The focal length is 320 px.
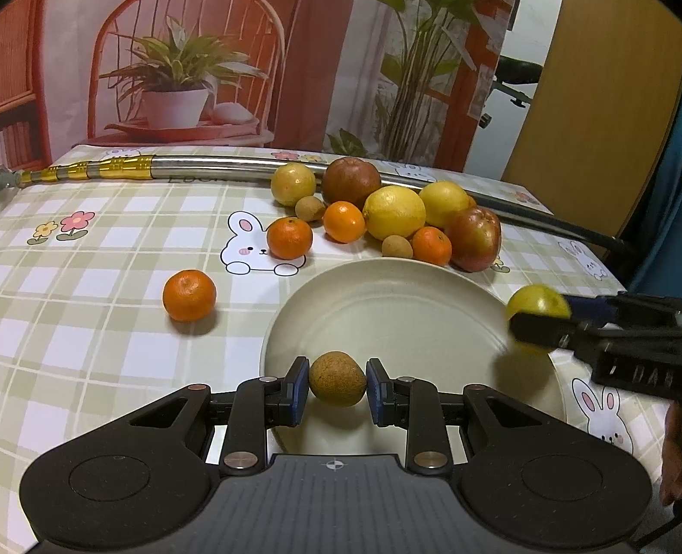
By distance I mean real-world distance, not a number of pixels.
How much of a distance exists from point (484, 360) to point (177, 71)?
655 mm

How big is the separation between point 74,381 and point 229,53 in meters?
0.586

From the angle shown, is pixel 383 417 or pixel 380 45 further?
pixel 380 45

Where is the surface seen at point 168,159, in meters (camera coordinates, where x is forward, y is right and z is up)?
(0.307, -0.193, 0.134)

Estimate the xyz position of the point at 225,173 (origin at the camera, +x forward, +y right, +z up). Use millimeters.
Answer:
(326, -127, 115)

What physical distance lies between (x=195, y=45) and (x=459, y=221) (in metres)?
0.555

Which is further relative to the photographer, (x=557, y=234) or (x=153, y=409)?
(x=557, y=234)

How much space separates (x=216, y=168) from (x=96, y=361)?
9.64 inches

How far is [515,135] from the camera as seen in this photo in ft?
2.847

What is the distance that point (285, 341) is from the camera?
6.81 inches

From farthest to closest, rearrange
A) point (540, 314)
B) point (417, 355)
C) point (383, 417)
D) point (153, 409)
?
point (417, 355) → point (540, 314) → point (383, 417) → point (153, 409)

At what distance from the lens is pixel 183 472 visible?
0.163 feet

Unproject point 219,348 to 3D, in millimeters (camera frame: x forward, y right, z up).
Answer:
(177, -72, -42)

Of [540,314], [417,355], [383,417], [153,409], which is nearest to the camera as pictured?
[153,409]

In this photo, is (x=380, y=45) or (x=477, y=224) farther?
(x=380, y=45)

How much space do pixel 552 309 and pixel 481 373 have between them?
6.7 cm

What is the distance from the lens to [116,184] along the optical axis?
0.973ft

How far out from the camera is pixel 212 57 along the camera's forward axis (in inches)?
18.08

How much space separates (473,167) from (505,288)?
81.1cm

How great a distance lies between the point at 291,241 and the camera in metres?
0.234

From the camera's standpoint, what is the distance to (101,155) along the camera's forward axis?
358 millimetres

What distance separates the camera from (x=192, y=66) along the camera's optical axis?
1.505ft

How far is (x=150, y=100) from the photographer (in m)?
0.473
